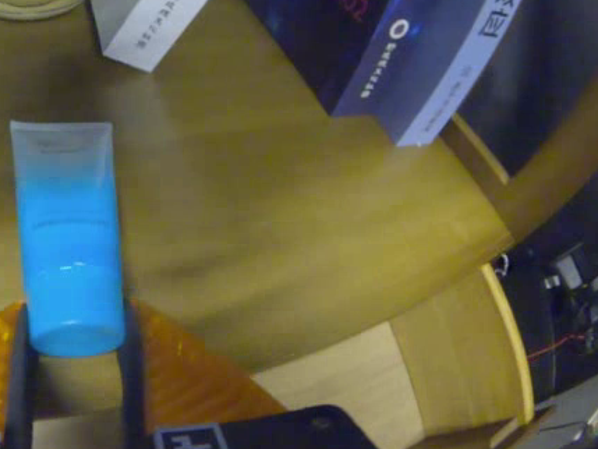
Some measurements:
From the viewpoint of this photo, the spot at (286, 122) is 25.6 centimetres away.
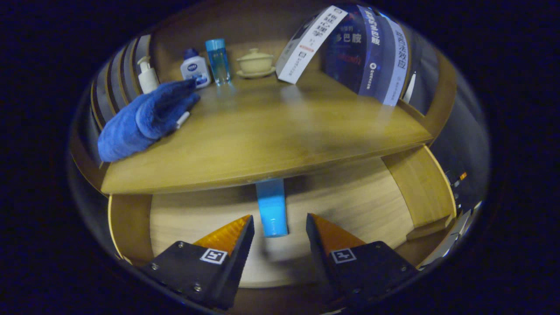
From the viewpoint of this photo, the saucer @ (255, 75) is 23.7 centimetres away.
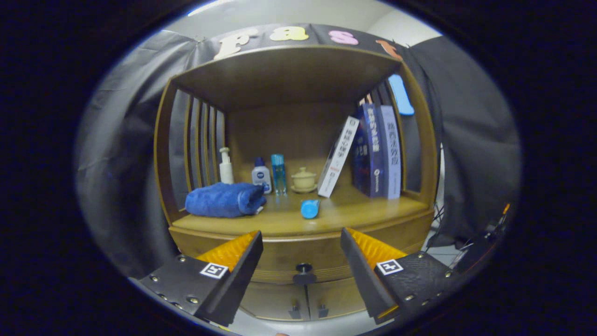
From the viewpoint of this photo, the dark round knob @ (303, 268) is 20.1 centimetres away.
